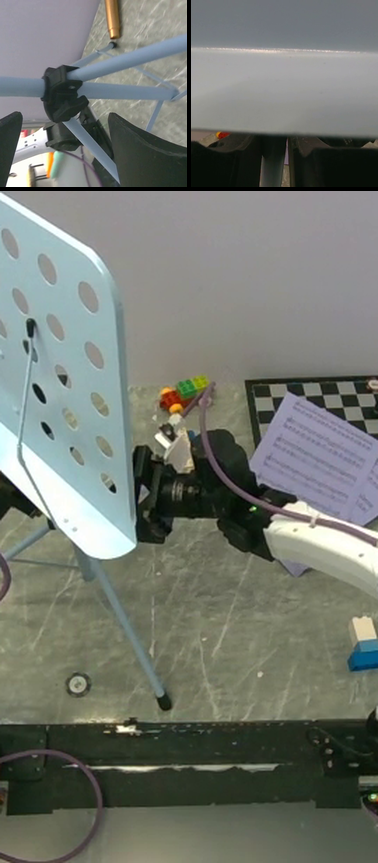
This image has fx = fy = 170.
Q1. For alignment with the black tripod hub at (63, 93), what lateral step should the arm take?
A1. Left: 0.2cm

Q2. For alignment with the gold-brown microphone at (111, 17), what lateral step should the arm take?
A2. Right: 10.8cm

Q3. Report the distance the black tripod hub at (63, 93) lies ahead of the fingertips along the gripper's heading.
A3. 2.0cm

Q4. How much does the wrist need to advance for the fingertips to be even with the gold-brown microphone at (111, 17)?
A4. 34.1cm

